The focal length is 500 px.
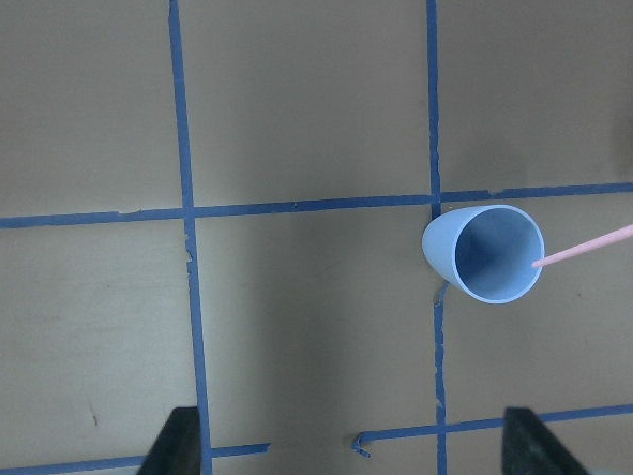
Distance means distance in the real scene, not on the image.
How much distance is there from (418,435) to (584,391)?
0.185m

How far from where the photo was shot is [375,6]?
1.541 ft

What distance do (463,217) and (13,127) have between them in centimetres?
40.2

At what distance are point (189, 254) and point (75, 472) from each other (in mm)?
240

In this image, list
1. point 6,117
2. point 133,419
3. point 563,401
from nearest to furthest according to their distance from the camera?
point 6,117, point 133,419, point 563,401

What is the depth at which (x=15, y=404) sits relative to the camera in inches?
18.26

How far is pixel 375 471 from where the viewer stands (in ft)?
1.676

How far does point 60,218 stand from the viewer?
454 mm

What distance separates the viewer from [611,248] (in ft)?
1.704

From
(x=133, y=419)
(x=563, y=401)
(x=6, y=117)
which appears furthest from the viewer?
(x=563, y=401)

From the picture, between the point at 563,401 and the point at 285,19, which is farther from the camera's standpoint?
the point at 563,401

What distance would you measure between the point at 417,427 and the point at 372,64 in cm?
36.5

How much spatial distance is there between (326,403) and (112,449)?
21.2 centimetres

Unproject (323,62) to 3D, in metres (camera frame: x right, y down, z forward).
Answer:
(0.007, -0.164, 0.469)

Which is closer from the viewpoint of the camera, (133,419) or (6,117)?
(6,117)

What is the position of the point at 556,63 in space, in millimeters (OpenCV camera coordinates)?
(237, -171, 495)

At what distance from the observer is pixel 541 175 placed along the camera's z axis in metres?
0.503

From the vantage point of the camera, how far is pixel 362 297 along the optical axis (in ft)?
1.619

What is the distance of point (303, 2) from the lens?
1.515 feet

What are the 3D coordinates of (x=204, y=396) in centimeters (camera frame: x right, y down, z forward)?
(-11.0, 15.5, 48.4)

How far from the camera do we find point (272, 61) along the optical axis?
0.463 metres

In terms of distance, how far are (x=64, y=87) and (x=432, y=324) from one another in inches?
16.30

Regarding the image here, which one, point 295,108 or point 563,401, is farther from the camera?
point 563,401
